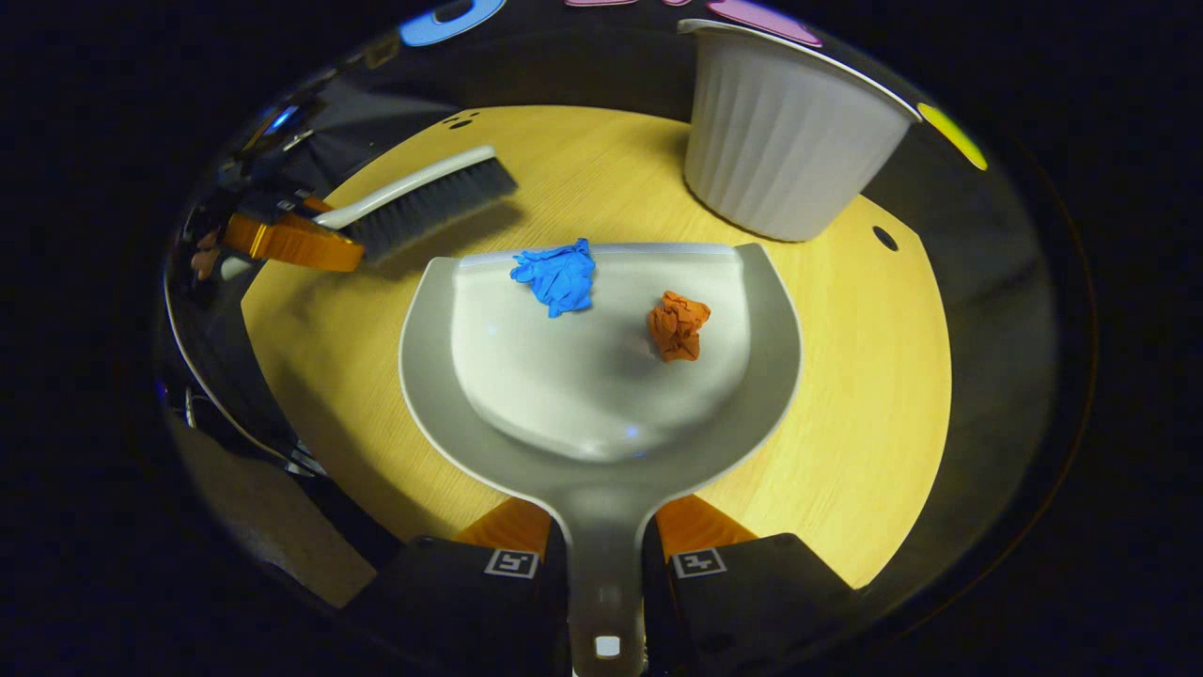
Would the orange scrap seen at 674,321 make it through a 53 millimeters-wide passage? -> yes
